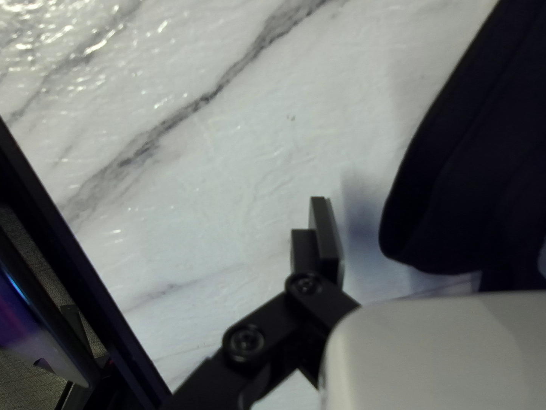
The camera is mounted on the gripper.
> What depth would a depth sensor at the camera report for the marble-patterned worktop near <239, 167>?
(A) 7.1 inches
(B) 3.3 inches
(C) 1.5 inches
A
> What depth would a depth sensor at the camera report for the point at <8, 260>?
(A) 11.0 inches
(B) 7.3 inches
B
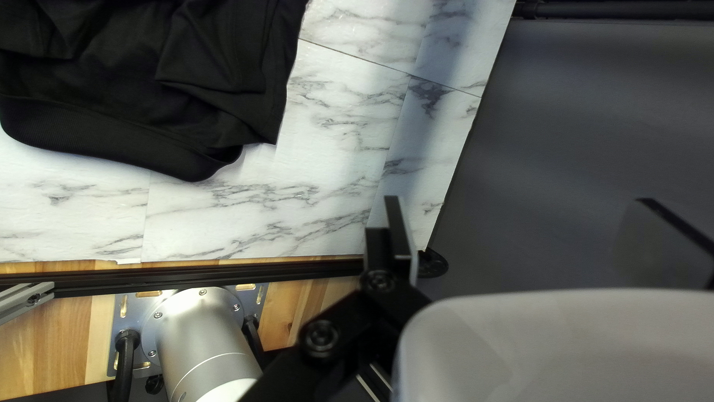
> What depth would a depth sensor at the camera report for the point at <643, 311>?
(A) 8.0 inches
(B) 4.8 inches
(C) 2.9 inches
C
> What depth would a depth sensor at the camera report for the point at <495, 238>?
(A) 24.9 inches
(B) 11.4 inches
A
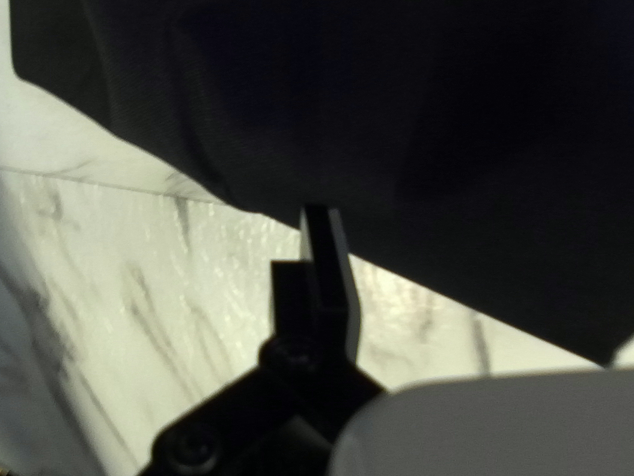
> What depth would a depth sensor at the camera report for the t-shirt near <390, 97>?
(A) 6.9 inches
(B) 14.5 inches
A
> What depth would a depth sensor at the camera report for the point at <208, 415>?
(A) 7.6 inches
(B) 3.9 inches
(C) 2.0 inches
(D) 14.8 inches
B
